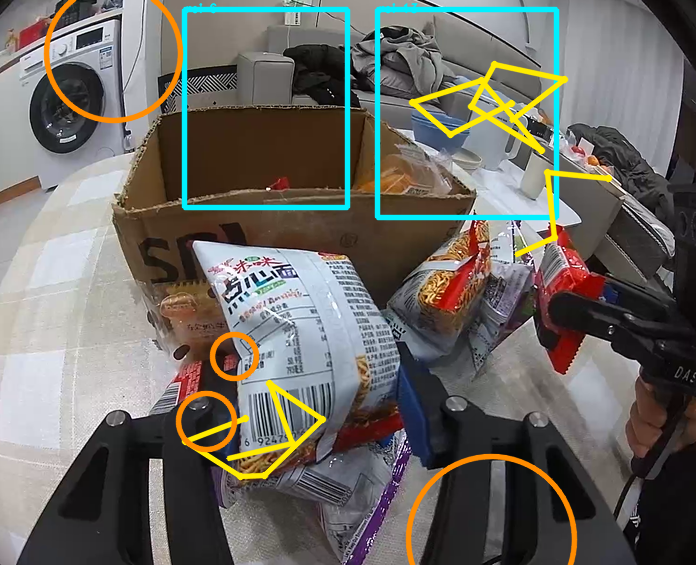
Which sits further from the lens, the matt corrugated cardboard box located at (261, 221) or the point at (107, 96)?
point at (107, 96)
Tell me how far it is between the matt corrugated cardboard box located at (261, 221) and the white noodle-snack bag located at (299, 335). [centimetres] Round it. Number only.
7
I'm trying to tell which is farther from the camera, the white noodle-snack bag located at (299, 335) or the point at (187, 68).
point at (187, 68)
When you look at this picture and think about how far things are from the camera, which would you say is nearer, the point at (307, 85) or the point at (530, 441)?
point at (530, 441)
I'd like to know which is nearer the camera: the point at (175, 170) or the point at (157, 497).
point at (157, 497)
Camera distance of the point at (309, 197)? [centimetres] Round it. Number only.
13
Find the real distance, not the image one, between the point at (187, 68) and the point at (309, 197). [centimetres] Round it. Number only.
262
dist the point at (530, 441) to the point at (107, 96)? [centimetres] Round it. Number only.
228
